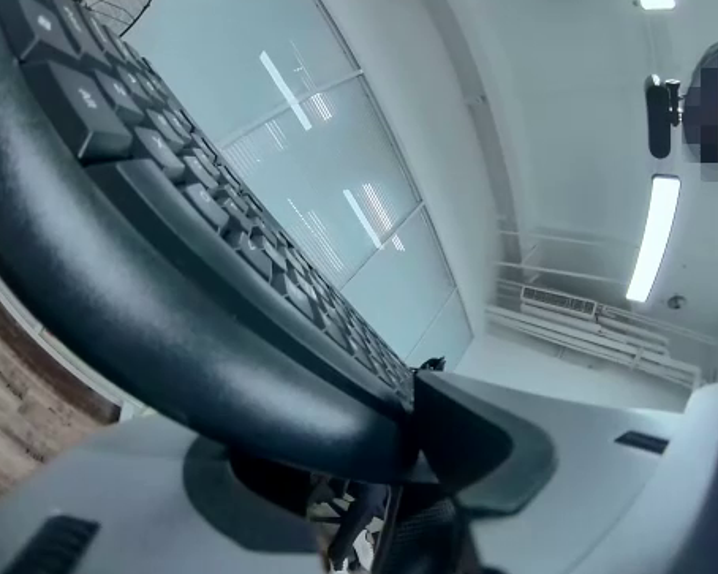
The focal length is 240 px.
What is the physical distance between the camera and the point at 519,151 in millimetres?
1837

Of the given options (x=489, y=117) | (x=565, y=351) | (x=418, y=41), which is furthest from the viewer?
(x=565, y=351)

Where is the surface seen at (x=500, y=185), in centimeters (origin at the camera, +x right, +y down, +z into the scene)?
(167.5, -116.7, 239.5)

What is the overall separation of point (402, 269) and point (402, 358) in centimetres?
88.6

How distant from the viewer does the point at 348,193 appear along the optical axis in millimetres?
1468

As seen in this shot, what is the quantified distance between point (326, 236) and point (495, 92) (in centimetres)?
199.8

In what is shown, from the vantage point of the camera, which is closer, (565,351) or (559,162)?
(559,162)

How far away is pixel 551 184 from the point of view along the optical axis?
191.3 cm

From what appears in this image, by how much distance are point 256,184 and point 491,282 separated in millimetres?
3158

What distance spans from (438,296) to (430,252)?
520 millimetres

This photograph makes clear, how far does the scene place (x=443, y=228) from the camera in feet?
6.93

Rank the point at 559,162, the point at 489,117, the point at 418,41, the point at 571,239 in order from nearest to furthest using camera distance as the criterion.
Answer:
the point at 418,41, the point at 559,162, the point at 489,117, the point at 571,239

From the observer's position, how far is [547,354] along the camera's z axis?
9.243ft

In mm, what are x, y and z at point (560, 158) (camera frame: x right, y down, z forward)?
(1934, -1177, 1650)

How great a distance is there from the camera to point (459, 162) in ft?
6.66

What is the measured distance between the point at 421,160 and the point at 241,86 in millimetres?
1390

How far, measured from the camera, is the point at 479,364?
3079 mm

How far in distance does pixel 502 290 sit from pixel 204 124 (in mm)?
3939

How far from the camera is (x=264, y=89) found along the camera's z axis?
0.96 metres

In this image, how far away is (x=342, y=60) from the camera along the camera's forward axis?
1.13 m

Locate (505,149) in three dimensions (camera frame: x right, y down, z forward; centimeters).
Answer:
(146.5, -134.7, 190.4)

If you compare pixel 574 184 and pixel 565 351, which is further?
pixel 565 351

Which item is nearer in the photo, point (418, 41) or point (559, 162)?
point (418, 41)
